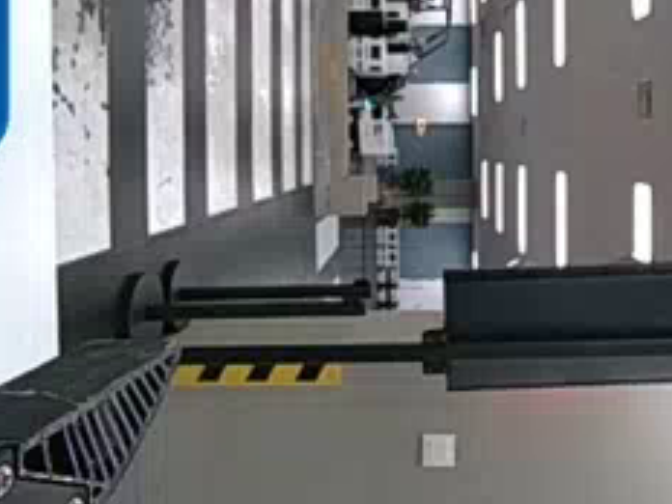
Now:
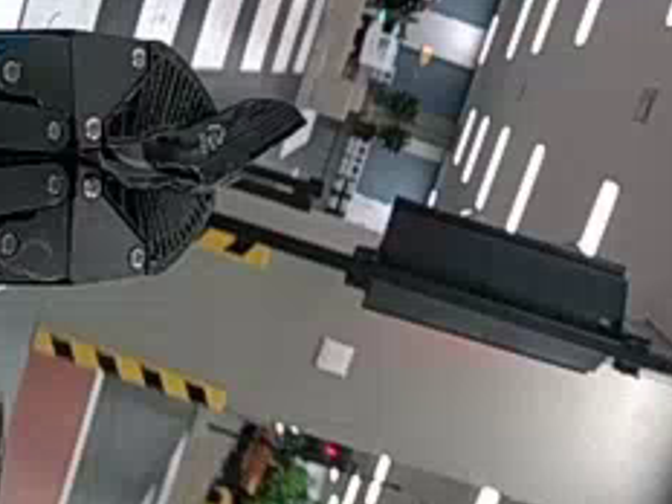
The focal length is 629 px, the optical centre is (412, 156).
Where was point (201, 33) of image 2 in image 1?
[207, 179]
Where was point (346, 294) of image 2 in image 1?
[428, 383]
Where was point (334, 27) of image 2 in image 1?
[327, 130]
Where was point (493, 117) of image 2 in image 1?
[505, 161]
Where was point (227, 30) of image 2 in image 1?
[230, 168]
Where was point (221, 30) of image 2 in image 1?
[225, 170]
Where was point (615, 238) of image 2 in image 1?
[667, 238]
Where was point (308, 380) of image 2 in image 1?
[421, 482]
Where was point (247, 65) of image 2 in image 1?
[259, 193]
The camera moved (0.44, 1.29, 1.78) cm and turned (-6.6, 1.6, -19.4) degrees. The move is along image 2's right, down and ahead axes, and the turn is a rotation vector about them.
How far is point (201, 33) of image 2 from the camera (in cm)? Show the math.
In image 1: (207, 179)
Lens distortion: small
With the camera's turn undone = (207, 179) rotated by (6.6, -1.6, 19.4) degrees = (202, 34)
Parallax in x = 202 − 201 = 1 px, too small to triangulate
Depth by eye ≈ 318.4 cm
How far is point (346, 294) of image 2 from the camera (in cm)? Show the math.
In image 1: (428, 383)
Lens distortion: small
With the camera's turn undone = (428, 383) rotated by (6.6, -1.6, 19.4) degrees = (349, 295)
Parallax in x = 349 − 346 = 3 px, too small to triangulate
Depth by eye ≈ 242.4 cm
